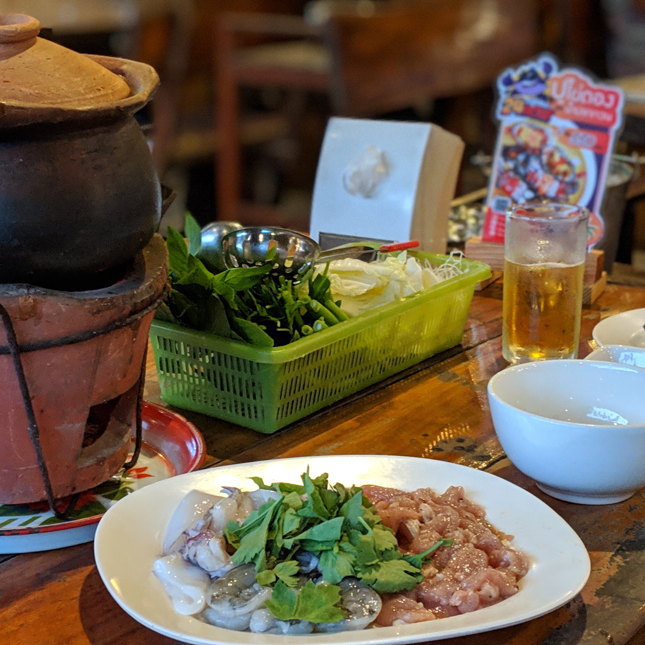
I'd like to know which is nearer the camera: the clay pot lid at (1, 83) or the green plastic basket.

The clay pot lid

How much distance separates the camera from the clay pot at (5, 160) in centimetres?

About 91.0 cm

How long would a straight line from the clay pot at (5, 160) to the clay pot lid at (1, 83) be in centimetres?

About 4.9 cm

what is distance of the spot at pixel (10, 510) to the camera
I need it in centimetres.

About 100.0 cm

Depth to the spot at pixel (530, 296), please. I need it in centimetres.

About 119.5 cm

